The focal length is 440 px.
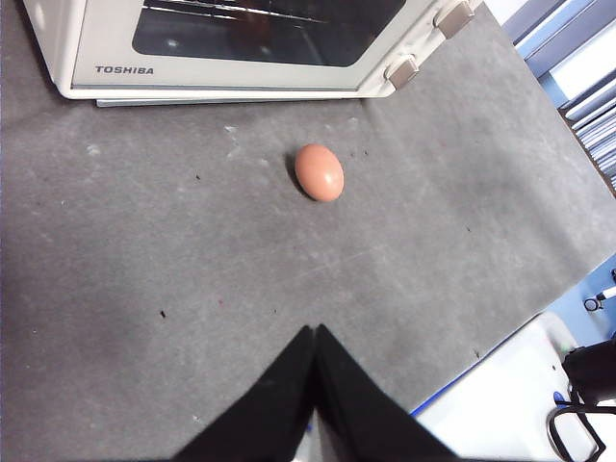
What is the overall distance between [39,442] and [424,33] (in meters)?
0.451

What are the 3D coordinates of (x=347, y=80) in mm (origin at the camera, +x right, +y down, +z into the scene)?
(34, -160, 463)

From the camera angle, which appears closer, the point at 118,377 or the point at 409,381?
the point at 118,377

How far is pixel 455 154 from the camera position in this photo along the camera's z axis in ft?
2.019

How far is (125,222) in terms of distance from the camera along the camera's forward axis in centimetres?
32.0

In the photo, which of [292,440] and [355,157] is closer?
[292,440]

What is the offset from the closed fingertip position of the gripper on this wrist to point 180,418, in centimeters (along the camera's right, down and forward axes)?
(-8.8, 9.1, 16.0)

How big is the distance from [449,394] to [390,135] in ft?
1.018

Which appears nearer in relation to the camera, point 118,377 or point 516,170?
point 118,377

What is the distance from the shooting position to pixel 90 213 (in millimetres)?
310

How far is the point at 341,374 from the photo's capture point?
0.089 metres

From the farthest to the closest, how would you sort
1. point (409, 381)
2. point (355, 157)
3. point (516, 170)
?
point (516, 170), point (355, 157), point (409, 381)

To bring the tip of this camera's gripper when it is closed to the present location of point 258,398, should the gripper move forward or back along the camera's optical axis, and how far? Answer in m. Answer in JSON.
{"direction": "back", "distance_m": 0.040}

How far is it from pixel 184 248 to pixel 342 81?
248mm

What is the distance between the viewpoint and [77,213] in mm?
305

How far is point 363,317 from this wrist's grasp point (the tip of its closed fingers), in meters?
0.284

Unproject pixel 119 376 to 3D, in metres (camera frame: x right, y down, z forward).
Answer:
(-0.122, 0.091, 0.275)

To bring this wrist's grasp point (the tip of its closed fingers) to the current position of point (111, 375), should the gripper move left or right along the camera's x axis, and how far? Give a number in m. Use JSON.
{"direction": "left", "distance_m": 0.128}

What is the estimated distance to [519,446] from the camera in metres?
0.430

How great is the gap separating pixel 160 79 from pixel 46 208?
0.126 metres

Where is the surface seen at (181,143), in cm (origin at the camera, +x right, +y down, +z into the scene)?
(-11.5, -7.6, 37.8)

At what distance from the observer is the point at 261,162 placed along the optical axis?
41.8cm

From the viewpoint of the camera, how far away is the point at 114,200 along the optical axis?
323 mm

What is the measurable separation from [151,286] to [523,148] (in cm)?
66.2

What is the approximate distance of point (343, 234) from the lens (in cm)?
43.3

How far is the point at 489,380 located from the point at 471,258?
14.4 cm

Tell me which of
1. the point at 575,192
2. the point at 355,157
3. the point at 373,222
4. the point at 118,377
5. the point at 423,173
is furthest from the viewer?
the point at 575,192
